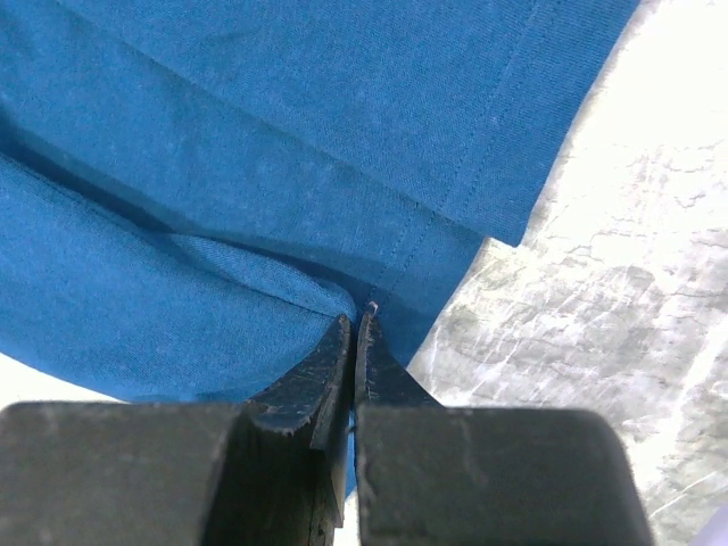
Query: Can you see a stitched hem?
Result: yes
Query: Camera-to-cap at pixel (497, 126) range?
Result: I don't see any cap in this image.
Query: Along the viewing direction, how far away is the spot at (85, 379)?
Result: Depth: 19.4 cm.
